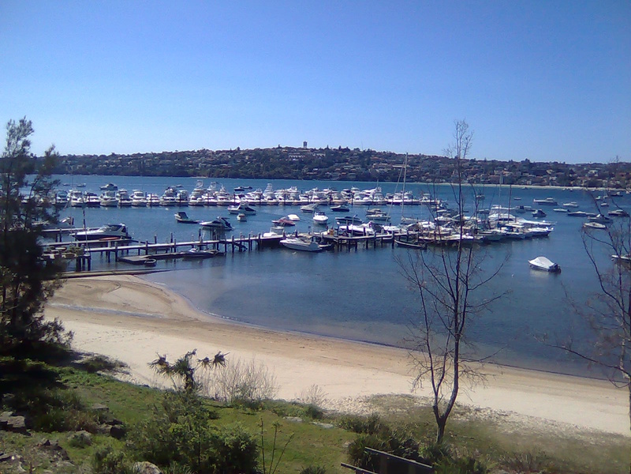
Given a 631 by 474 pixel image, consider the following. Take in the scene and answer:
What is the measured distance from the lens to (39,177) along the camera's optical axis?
1606 cm

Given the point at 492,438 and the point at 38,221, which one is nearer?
the point at 492,438

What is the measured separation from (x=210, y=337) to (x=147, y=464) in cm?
1669

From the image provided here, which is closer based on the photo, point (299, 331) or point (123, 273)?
point (299, 331)

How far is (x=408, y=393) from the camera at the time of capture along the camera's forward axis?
659 inches

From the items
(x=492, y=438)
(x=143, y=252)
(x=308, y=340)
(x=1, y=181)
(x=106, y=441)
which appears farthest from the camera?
(x=143, y=252)

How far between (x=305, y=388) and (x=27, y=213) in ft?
31.6

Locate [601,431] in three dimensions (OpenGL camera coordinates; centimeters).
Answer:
(740, -503, -1402)

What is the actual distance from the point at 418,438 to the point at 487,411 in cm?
485

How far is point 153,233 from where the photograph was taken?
61781 millimetres

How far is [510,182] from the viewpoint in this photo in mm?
47062

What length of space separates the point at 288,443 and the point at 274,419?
2.22 meters

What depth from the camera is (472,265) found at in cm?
1033

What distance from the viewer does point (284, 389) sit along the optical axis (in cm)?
1625

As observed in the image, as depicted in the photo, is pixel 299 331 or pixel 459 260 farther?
pixel 299 331

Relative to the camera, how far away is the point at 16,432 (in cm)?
828

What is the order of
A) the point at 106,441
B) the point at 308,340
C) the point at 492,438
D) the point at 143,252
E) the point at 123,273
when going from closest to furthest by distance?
the point at 106,441 → the point at 492,438 → the point at 308,340 → the point at 123,273 → the point at 143,252

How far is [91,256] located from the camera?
46469 millimetres

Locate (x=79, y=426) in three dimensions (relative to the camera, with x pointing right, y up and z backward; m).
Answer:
(-3.99, -3.21, -9.16)

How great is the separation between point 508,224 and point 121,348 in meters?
60.2

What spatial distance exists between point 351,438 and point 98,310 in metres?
21.1

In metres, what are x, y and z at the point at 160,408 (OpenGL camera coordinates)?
(-2.98, -3.29, -10.41)

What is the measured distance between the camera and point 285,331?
2573 centimetres
